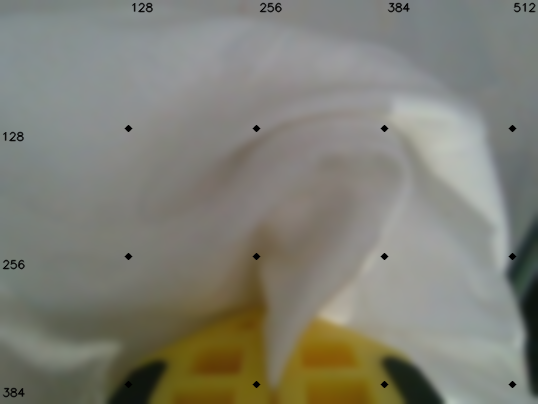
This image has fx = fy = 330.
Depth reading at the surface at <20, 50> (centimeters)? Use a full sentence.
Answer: Measured from the camera, the surface at <20, 50> is 11.5 cm away.
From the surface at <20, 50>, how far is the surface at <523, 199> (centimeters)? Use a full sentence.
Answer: The distance separating the surface at <20, 50> and the surface at <523, 199> is roughly 37.0 cm.
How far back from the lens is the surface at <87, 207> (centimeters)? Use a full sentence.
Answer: The distance between the camera and the surface at <87, 207> comes out to 12.0 cm.
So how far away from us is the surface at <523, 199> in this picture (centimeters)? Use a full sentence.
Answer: The range from the camera to the surface at <523, 199> is 29.8 cm.
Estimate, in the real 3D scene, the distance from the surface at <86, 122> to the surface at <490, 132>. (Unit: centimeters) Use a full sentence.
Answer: A straight line from the surface at <86, 122> to the surface at <490, 132> would be 29.6 cm long.
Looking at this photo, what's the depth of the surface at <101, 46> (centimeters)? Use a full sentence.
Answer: From where the picture was taken, the surface at <101, 46> is about 12.8 cm away.
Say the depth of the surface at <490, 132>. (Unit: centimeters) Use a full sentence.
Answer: From where the picture was taken, the surface at <490, 132> is about 27.3 cm away.
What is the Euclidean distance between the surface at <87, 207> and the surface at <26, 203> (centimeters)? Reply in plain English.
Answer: Straight-line distance, the surface at <87, 207> to the surface at <26, 203>: 1.9 cm.
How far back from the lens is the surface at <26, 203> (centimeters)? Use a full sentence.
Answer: The estimated depth of the surface at <26, 203> from the camera is 11.3 cm.
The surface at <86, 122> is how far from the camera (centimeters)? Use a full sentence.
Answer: Measured from the camera, the surface at <86, 122> is 12.3 cm away.
